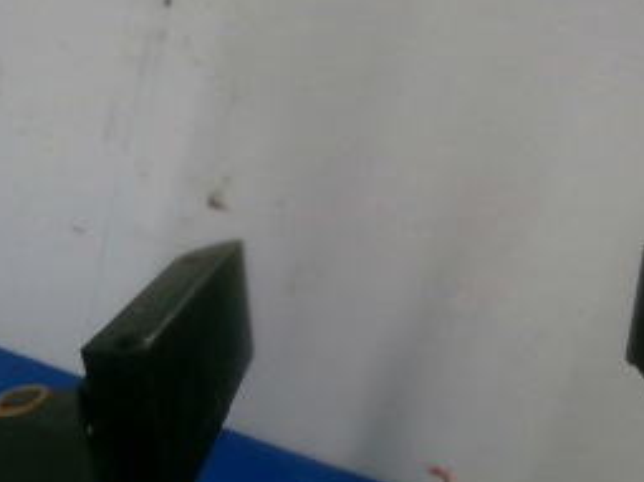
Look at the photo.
[request] What is the distance between the camera and the spot at pixel (342, 74)?
A) 0.68 m
B) 0.20 m
C) 0.37 m
[reply] B)
[request] Okay, how far behind the spot at pixel (536, 150) does the spot at pixel (82, 135) sit? No need to be exact.
[reply] 0.04 m
[request] Which is closer: the spot at pixel (566, 132), the spot at pixel (61, 316)?
A) the spot at pixel (61, 316)
B) the spot at pixel (566, 132)
[reply] B)
[request] If I drew a straight line from the spot at pixel (566, 132) to the spot at pixel (387, 357), how long would it be?
A) 0.10 m
B) 0.15 m
C) 0.07 m
[reply] A)
[request] How far apart, point to point, are the spot at pixel (61, 316) and the spot at pixel (236, 137)?
A) 0.15 m
B) 0.07 m
C) 0.10 m
[reply] C)
[request] Need depth of the spot at pixel (236, 137) from the camera.
A) 0.09 m
B) 0.05 m
C) 0.13 m
D) 0.21 m
[reply] D)
